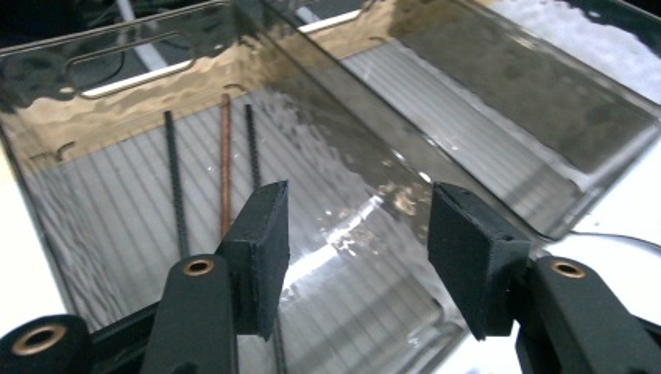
Pick the nearer of the spot at (413, 136) and the spot at (293, 89). Use a full sentence.
=> For the spot at (413, 136) versus the spot at (293, 89), closer to the camera is the spot at (413, 136).
From the camera's point of view, is the spot at (484, 248) more than 200 millimetres away?
=> No.
Please report the distance between the lens and the spot at (81, 72). In millimeters, please. Use a full sentence.
=> Looking through the camera, the spot at (81, 72) is about 221 millimetres away.
What's the distance between the spot at (484, 248) and the spot at (459, 111)? In millimeters, please. Use a full sentence.
=> The direct distance between the spot at (484, 248) and the spot at (459, 111) works out to 275 millimetres.
